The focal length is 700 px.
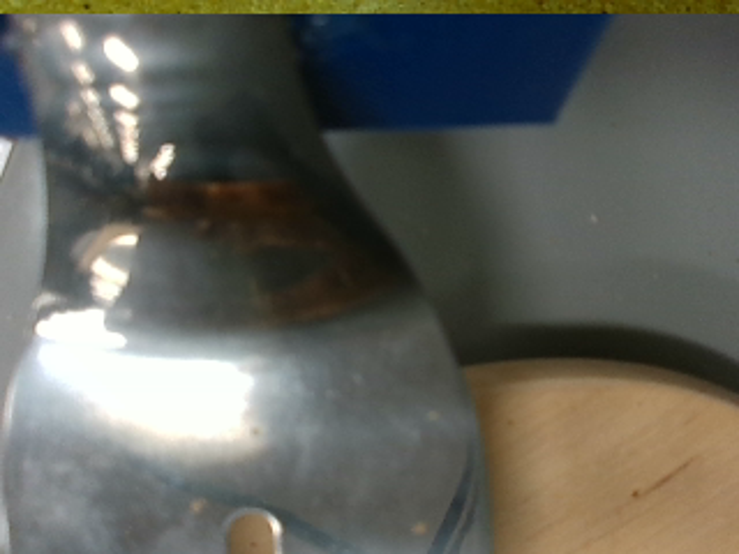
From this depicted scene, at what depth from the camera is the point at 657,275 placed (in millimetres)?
111

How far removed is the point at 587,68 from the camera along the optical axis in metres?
0.102

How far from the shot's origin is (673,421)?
0.318ft

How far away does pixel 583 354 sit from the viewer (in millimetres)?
113

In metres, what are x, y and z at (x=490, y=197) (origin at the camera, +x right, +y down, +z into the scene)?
(0.017, -0.011, 0.106)

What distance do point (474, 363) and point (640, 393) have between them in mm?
26

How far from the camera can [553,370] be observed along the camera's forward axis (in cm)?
9.7

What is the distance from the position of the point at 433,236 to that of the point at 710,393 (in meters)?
0.044

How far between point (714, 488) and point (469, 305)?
0.139 feet

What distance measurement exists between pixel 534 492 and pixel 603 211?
0.140 ft

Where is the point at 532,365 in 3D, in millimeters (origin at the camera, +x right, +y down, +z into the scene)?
(21, 13, 99)

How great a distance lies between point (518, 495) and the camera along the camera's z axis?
0.320 feet

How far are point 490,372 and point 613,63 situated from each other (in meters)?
0.048

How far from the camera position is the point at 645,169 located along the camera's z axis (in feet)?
0.350

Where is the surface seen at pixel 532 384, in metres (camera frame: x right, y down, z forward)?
(0.020, 0.015, 0.094)

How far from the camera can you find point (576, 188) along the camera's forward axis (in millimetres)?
106

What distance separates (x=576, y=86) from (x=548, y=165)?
0.012 meters

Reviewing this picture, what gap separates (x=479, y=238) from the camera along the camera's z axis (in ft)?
0.351
